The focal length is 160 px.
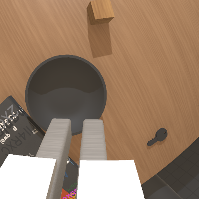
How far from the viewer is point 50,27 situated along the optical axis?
17.9 cm

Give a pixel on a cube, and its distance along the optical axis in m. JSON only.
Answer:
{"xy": [100, 12], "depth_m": 0.168}

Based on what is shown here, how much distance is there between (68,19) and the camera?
0.183m

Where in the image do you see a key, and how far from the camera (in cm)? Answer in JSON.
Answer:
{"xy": [158, 136], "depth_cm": 23.7}

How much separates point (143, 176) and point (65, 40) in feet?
0.781

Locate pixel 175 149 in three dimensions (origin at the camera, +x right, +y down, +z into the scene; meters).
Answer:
(0.133, 0.086, 0.257)

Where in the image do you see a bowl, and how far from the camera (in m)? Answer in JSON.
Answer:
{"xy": [65, 92], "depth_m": 0.192}

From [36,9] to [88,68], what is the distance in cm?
10.0

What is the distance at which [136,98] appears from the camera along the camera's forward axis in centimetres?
22.1

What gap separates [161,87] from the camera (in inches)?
9.04

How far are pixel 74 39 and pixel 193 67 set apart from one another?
19.9 centimetres

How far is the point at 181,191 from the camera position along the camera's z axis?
1.537 feet

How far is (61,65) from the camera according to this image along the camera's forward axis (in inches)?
7.09

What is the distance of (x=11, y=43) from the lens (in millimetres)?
169

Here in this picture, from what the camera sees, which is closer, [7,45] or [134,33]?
[7,45]

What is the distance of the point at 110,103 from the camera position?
0.697ft

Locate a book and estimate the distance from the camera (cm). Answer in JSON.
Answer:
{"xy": [2, 141], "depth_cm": 17.0}

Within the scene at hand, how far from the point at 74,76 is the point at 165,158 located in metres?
0.202

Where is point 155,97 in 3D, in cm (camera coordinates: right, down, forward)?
(8.2, -0.2, 22.9)
